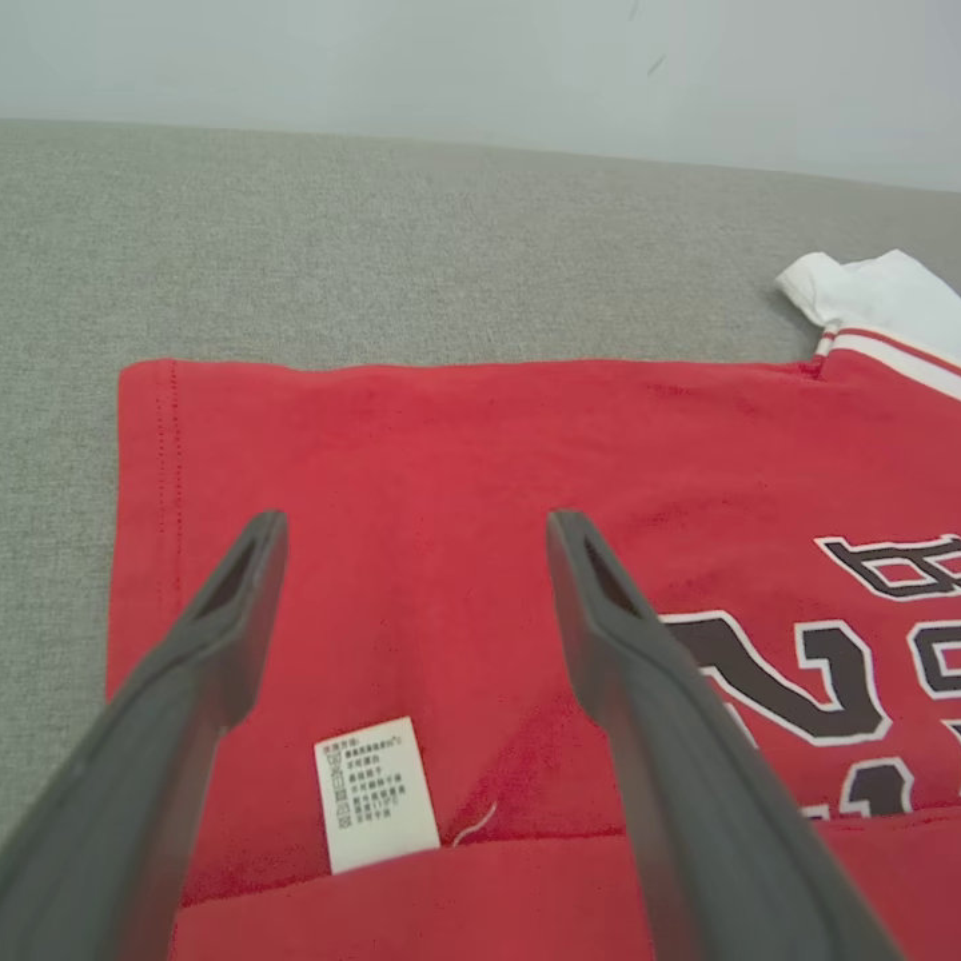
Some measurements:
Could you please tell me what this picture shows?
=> A red garment with dark, white-edged lettering lies on a grey fabric surface, with two grey gripper fingers reaching over it.
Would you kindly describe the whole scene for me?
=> A piece of red clothing with white parts at the upper right is spread out on a grey textured surface, and a small printed tag shows near its lower edge. Two grey gripper fingers extend in from the bottom of the view. Behind the surface is a plain, pale background.
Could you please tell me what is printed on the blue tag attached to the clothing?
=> The tag is white, with dark printed text and symbols.
In this image, is the white label located at (x=375, y=790) narrower than 1 cm?
=> Nope
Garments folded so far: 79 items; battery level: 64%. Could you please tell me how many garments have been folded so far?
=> 79 items
